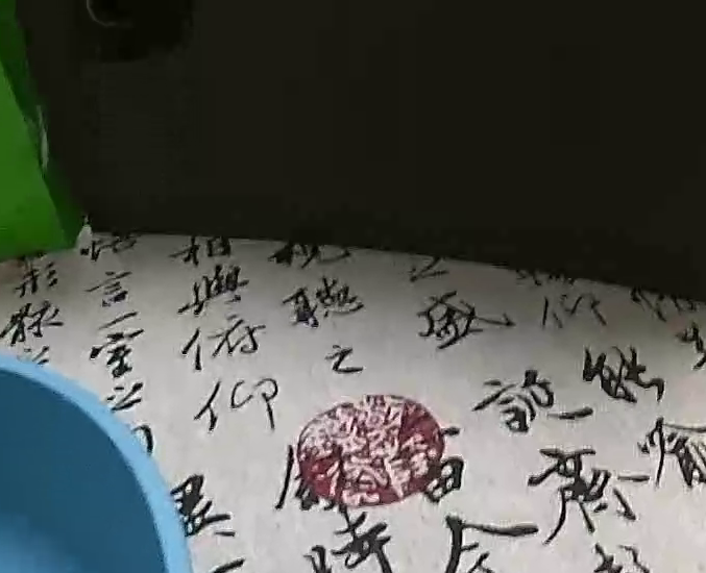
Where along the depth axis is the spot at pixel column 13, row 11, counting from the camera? 0.26 metres
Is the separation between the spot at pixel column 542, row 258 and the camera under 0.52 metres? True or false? true
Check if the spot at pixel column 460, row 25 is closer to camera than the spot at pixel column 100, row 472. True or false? false
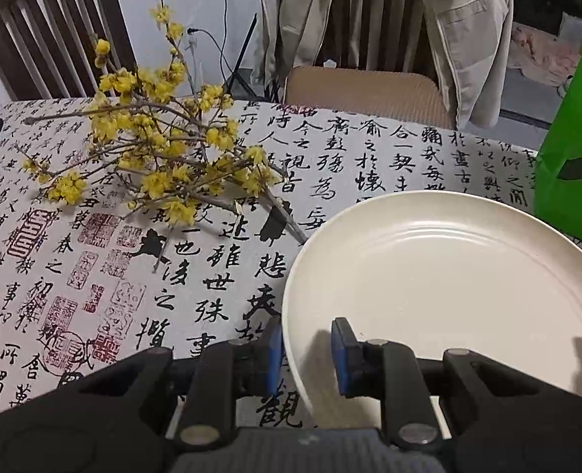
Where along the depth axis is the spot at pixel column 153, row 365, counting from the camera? 0.09 metres
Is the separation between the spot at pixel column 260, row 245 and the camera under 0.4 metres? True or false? true
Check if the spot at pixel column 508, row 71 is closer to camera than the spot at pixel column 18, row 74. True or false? false
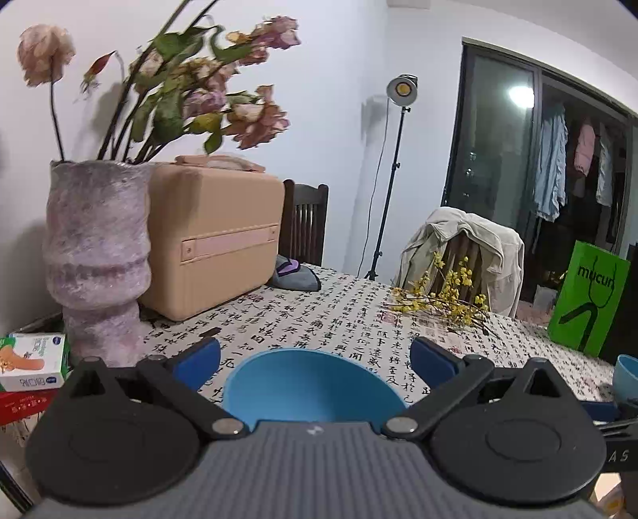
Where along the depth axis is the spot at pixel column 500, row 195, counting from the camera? 1.88 metres
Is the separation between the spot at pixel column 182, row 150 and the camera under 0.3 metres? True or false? false
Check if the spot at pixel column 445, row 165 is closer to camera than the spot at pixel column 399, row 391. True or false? false
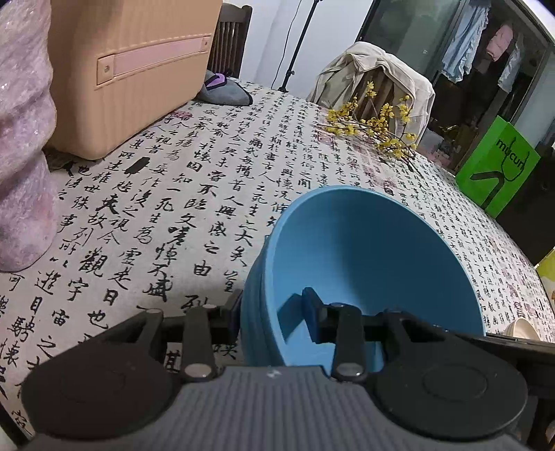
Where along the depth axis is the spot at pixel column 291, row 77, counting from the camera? 1.57 metres
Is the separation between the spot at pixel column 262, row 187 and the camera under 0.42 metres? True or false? true
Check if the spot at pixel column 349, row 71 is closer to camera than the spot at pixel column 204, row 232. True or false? false
